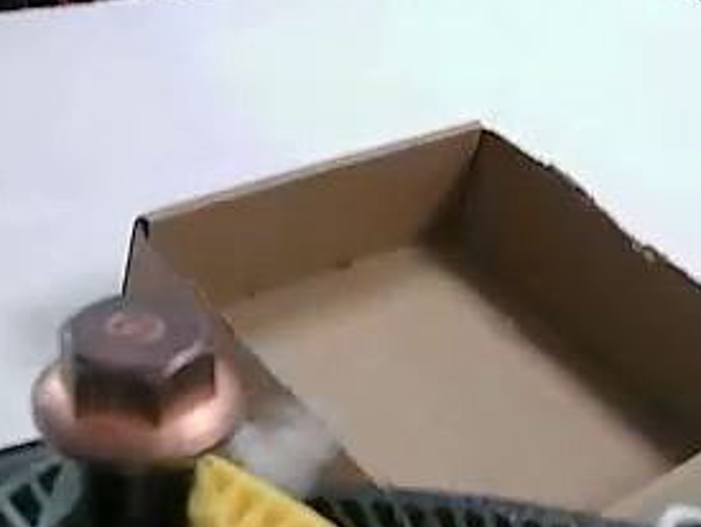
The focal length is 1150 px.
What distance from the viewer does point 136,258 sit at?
15.86 inches

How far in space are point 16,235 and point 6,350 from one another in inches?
2.45

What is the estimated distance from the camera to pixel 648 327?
44.6 cm

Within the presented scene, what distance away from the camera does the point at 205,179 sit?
50.0cm

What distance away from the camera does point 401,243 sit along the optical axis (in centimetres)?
49.5

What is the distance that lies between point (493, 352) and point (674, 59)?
322mm

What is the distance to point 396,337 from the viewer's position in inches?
18.09

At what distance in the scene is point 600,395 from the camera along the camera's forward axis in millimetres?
456

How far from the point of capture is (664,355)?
1.461 feet

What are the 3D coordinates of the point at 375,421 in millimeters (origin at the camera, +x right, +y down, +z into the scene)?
(9, 58, 427)

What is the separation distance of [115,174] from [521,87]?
0.833ft

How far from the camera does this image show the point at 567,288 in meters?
0.47

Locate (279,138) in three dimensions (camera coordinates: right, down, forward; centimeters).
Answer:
(-3.3, -5.8, 53.6)

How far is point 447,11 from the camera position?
68.5 cm

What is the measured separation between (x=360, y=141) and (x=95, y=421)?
17.63 inches

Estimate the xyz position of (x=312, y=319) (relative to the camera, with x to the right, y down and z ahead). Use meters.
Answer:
(-0.015, 0.022, 0.458)

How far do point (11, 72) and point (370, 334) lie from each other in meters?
0.22

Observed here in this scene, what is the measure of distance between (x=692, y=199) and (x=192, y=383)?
51.5 centimetres
